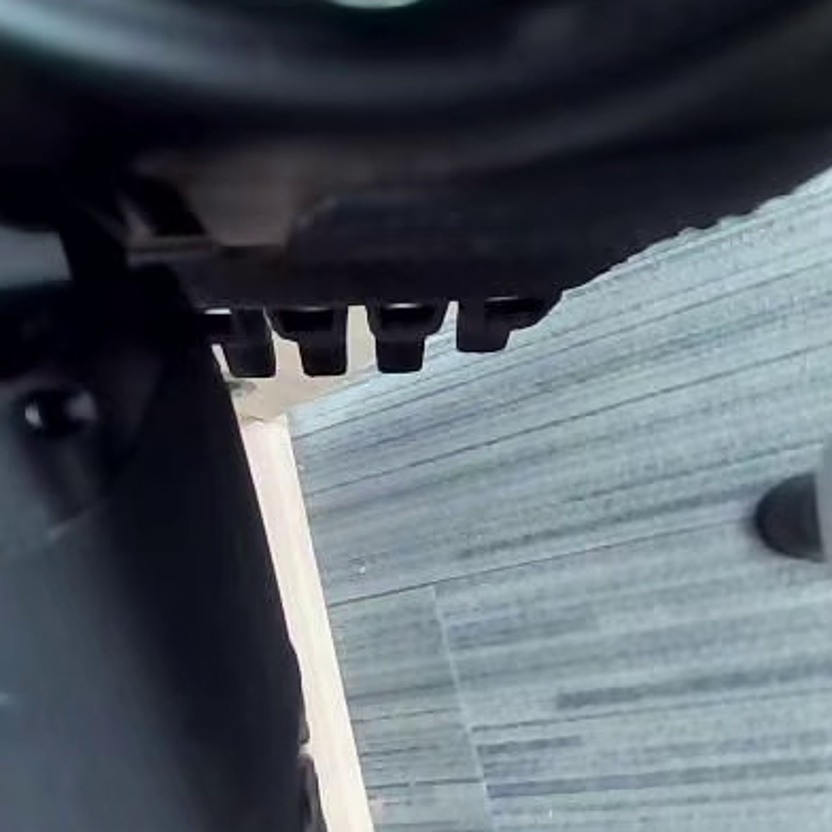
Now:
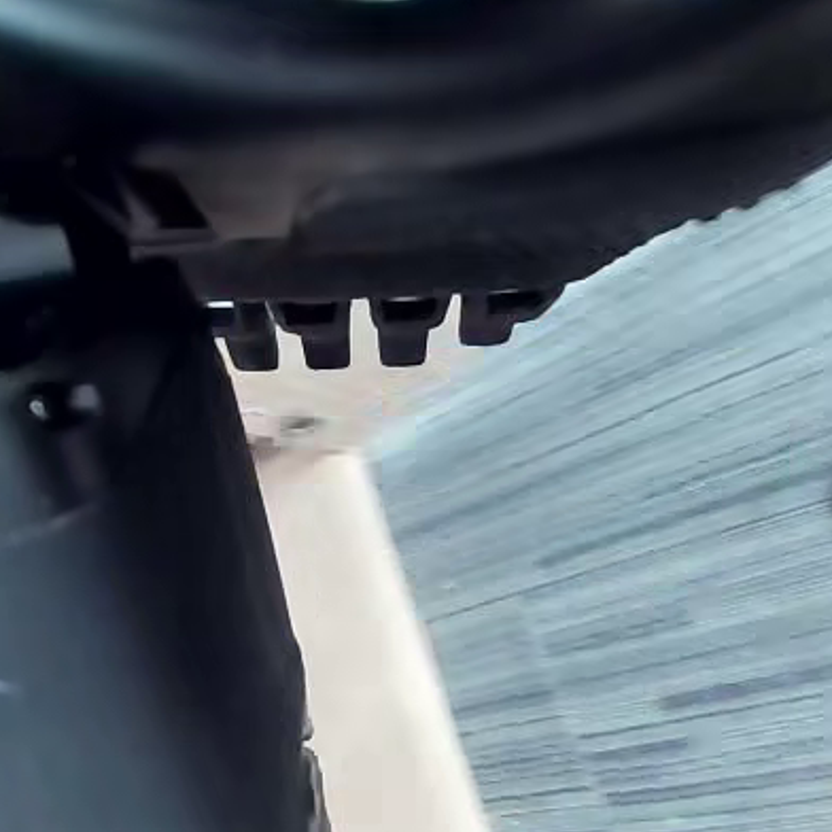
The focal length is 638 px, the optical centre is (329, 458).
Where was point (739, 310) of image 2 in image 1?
[687, 324]
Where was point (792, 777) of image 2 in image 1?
[669, 781]
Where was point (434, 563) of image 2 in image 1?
[350, 545]
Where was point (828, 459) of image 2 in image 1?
[749, 481]
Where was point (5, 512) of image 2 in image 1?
on the gripper
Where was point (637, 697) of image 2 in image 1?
[534, 694]
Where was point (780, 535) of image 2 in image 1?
[691, 551]
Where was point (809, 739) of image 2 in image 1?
[689, 747]
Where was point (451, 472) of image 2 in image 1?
[377, 449]
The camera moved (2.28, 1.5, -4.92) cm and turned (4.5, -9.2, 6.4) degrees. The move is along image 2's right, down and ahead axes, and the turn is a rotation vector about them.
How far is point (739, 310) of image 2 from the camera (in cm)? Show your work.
Same point in image 1: (687, 324)
Lens distortion: small
Without the rotation = (687, 324) rotated by (-4.5, 9.2, -6.4) degrees = (811, 315)
Disparity in x = 811 - 739 = 72 px
Pixels from centre = 811 - 329 = 482 px
Depth = (focal length * move right - pixels from centre * move ahead) / disparity = (638 * 2.28 - 482 * (-4.92)) / 72 = (1454.64 - (-2371.44)) / 72 = 3826.08 / 72 = 53.1 cm
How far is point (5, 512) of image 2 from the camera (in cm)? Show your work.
Same point in image 1: it moves with the camera, so can't triangulate
Depth ~ 5.0 cm
